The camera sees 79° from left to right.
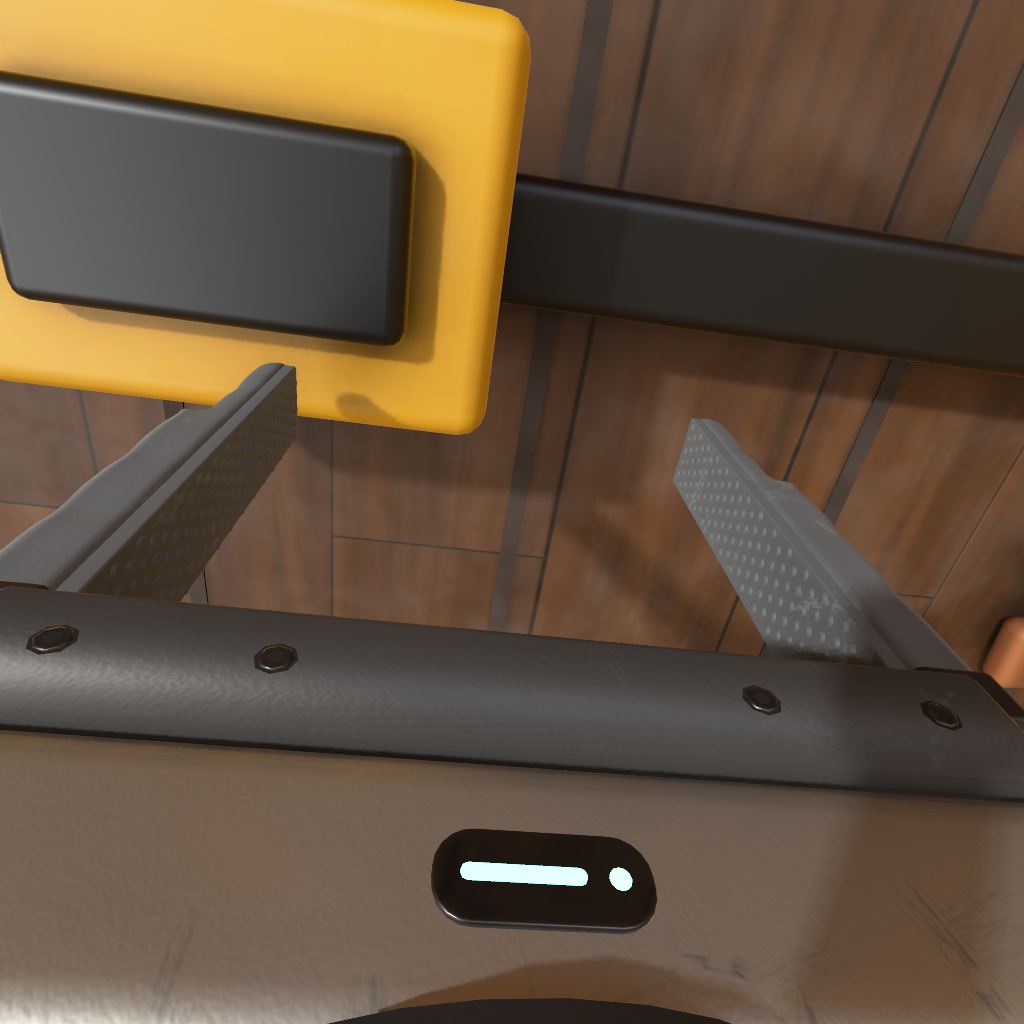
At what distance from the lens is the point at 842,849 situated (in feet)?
0.194

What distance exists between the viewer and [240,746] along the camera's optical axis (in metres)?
0.063

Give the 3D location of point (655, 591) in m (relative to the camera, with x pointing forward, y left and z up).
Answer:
(0.398, -0.092, -0.051)

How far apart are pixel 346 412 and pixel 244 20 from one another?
0.370 feet

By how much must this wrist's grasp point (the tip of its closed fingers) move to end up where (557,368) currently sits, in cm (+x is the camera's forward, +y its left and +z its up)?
(11.8, -2.9, 4.7)

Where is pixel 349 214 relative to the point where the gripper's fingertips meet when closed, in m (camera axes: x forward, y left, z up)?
(-0.028, 0.041, 0.057)

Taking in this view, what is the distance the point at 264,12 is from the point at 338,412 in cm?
11.4

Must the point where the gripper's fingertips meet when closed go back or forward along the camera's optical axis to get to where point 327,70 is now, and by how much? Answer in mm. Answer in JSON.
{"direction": "back", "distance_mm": 33}

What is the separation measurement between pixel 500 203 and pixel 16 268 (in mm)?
145

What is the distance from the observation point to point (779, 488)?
0.535 ft

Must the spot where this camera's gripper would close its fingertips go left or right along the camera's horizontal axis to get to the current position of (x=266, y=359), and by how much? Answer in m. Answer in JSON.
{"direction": "left", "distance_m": 0.079}

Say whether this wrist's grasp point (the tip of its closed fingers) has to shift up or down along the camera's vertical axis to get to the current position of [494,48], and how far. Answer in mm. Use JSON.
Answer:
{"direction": "up", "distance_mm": 100}

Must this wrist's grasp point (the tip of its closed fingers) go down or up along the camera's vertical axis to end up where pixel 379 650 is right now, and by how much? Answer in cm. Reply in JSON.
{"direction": "down", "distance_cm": 4.5}

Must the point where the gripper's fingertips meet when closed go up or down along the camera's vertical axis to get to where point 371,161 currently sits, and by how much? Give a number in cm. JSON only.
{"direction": "up", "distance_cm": 6.9}

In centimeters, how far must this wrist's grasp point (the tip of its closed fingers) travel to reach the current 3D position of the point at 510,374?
12.7

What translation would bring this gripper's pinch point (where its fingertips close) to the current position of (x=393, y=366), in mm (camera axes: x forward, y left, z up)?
(9, 36, 22)

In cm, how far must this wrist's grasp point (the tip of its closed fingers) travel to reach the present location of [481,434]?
13.6

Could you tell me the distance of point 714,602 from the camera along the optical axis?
404 millimetres

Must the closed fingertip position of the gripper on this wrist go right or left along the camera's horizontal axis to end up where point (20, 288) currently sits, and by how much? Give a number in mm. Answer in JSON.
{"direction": "left", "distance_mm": 142}

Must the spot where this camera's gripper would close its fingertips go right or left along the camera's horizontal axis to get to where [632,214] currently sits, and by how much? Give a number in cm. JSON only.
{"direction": "right", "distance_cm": 5.3}
